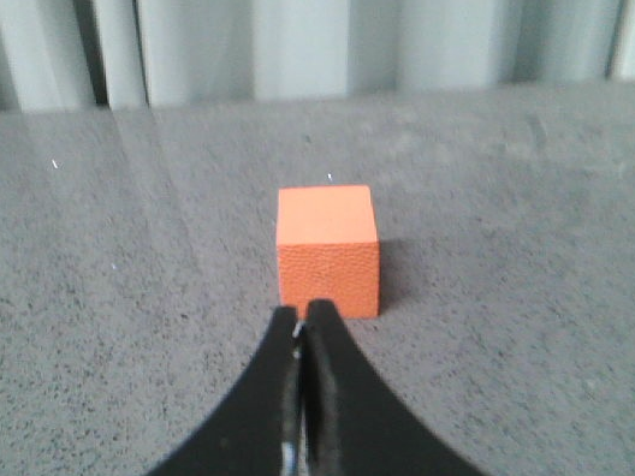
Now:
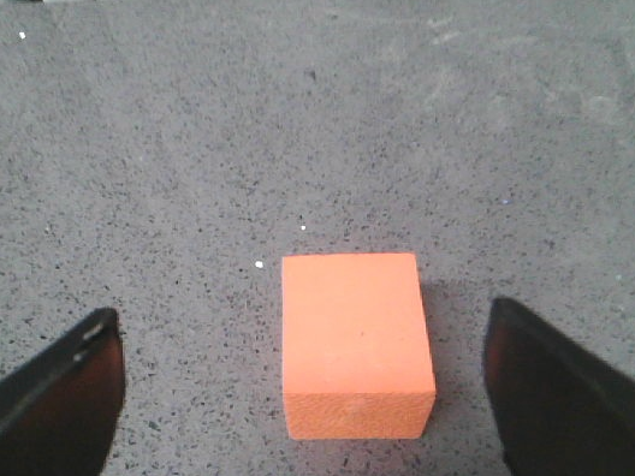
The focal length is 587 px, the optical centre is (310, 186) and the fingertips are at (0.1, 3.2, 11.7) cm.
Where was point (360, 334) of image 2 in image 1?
[329, 220]
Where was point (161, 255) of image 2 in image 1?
[192, 230]
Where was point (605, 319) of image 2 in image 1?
[517, 255]
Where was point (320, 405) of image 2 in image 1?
[302, 263]
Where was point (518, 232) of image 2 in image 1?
[455, 214]
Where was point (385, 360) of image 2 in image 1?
[344, 229]
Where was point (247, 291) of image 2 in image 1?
[254, 248]
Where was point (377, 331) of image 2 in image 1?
[340, 218]
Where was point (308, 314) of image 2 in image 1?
[293, 212]
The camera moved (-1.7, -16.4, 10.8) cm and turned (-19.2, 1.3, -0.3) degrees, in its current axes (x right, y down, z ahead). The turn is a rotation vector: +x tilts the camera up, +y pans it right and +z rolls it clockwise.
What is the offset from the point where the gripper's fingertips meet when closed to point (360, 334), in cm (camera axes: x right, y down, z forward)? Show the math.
In image 1: (329, 220)
Lens distortion: small
Corrected for the turn = (329, 220) rotated by (19.2, -1.3, 0.3) degrees = (316, 19)
Shift in y = 19 − 334 = -315 px
Pixels from centre = 19 − 186 = -167 px
Depth = (focal length × move down − pixels from centre × move ahead) ÷ shift = (587 × (-16.4) − (-167) × 10.8) ÷ (-315) = (-9626.8 − (-1803.6)) ÷ (-315) = -7823.2 ÷ (-315) = 24.8 cm
Right of the camera = (x − centre x) × depth ÷ focal length = (360 − 310) × 24.8 ÷ 587 = 2.1 cm
Down from the camera = (y − centre y) × depth ÷ focal length = (334 − 186) × 24.8 ÷ 587 = 6.3 cm
Offset = (right, down, depth) − fingertips = (2.1, 6.3, 24.8) − (0.1, 3.2, 11.7) = (2.0, 3.1, 13.1) cm
Between the fingers? no
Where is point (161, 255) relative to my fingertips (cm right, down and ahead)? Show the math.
In image 1: (192, 230)
Lens distortion: small
Corrected for the turn = (192, 230) rotated by (19.2, -1.3, 0.3) degrees = (174, 29)
Shift in y = 29 − 255 = -226 px
Pixels from centre = 29 − 186 = -157 px
Depth = (focal length × move down − pixels from centre × move ahead) ÷ shift = (587 × (-16.4) − (-157) × 10.8) ÷ (-226) = (-9626.8 − (-1695.6)) ÷ (-226) = -7931.2 ÷ (-226) = 35.1 cm
Right of the camera = (x − centre x) × depth ÷ focal length = (161 − 310) × 35.1 ÷ 587 = -8.9 cm
Down from the camera = (y − centre y) × depth ÷ focal length = (255 − 186) × 35.1 ÷ 587 = 4.1 cm
Offset = (right, down, depth) − fingertips = (-8.9, 4.1, 35.1) − (0.1, 3.2, 11.7) = (-9.0, 0.9, 23.4) cm
Between the fingers? no
